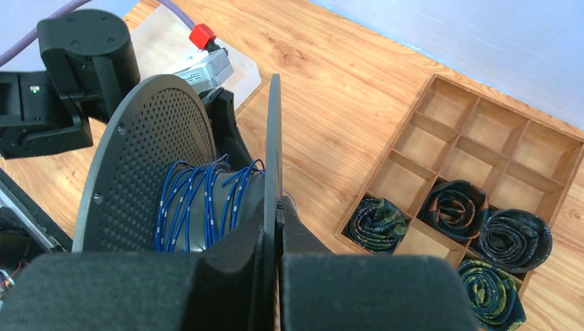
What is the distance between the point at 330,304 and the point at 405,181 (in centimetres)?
53.3

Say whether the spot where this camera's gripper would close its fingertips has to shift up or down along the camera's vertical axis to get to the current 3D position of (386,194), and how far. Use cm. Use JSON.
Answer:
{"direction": "down", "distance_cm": 3.5}

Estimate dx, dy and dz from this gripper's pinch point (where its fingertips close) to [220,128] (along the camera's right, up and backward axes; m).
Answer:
(-0.074, 0.060, -0.194)

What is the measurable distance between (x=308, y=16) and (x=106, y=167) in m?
0.66

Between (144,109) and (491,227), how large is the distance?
50.6cm

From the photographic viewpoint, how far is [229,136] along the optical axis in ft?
1.14

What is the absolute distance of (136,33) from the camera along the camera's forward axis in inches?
25.46

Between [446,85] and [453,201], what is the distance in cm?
21.8

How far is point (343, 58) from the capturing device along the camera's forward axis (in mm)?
625

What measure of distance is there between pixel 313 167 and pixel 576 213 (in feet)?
1.43

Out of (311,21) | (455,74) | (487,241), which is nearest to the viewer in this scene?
(487,241)

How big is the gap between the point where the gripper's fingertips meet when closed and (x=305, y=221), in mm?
385

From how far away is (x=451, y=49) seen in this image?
55.9 centimetres

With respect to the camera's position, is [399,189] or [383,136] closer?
[399,189]

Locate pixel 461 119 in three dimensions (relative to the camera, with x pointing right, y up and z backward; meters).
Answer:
(0.318, 0.081, -0.545)

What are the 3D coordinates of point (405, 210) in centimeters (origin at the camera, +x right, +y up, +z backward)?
(20.0, -8.1, -50.8)

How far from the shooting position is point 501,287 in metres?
0.42

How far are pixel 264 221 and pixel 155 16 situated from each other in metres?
0.72

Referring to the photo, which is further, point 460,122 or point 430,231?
point 460,122

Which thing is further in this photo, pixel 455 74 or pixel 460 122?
pixel 455 74

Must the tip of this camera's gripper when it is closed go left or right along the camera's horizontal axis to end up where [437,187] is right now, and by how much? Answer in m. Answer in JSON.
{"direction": "right", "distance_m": 0.235}

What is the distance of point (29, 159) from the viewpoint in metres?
0.63

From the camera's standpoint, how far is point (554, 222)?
0.43 m

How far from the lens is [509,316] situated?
0.39 metres

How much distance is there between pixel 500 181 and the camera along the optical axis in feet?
1.52

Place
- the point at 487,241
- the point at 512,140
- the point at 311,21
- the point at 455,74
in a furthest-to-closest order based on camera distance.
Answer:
the point at 311,21
the point at 455,74
the point at 512,140
the point at 487,241

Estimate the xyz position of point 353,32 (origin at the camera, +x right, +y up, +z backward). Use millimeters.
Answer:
(140, 284, -643)
